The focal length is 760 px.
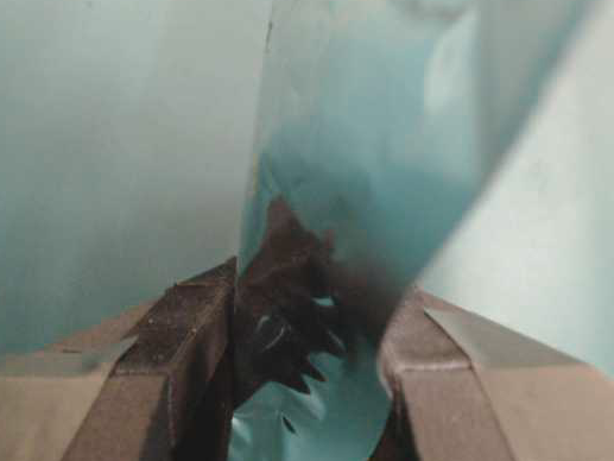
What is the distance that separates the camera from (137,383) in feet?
0.257

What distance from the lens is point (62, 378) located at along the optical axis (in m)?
0.078

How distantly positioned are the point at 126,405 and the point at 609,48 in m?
0.184

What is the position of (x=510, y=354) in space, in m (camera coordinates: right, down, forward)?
(0.023, 0.014, 0.086)

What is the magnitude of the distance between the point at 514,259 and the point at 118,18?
4.58 inches

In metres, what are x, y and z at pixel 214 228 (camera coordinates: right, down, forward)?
(-0.021, 0.000, 0.173)

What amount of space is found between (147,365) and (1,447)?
0.018m

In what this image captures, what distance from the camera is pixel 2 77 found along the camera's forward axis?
0.184 m

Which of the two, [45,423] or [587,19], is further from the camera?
[587,19]

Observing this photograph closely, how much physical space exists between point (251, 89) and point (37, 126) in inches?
2.03

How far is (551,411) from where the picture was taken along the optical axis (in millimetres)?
74

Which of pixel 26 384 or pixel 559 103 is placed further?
pixel 559 103

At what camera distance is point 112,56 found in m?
0.189

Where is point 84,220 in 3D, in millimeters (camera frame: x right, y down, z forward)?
(-50, -2, 171)

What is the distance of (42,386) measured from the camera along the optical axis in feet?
0.251

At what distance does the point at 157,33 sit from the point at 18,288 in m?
0.073

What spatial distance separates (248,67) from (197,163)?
0.099 feet

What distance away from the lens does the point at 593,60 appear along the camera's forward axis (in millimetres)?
208

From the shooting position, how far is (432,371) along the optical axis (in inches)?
3.19

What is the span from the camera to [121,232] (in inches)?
6.72

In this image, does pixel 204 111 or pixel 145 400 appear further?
pixel 204 111
